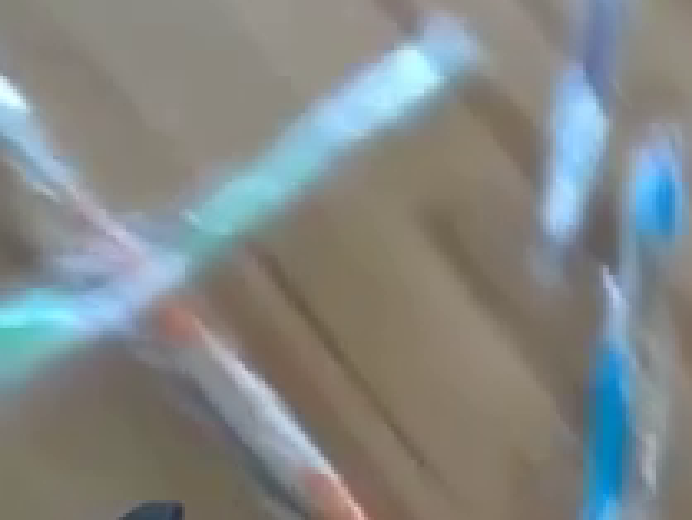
Query: is point (94,91) further away than 60 centimetres from cam
Yes or no?
Result: no
Query: I need to know which is nearer the camera, point (488,38) or point (87,422).
Result: point (87,422)
Query: Please report the distance between the lens and point (120,289). Use centimeters. A rough figure will do.
Result: 30
Query: How much distance separates the camera from point (137,163) in centimeters? A rough figure will do.
Result: 32
Query: Looking at this photo, what's the depth of point (670,150) in centimeters? A rough figure will do.
Result: 36
Query: Between point (94,91) and point (87,422), how far is it in centimeters? A rough figure will do.
Result: 10
Query: What distance is point (120,362) from the camera at in centimeters? A rough figure will do.
Result: 29
Query: How much is the distance from point (137,163) to point (120,362) in centimeters? A rough figure will do.
Result: 6
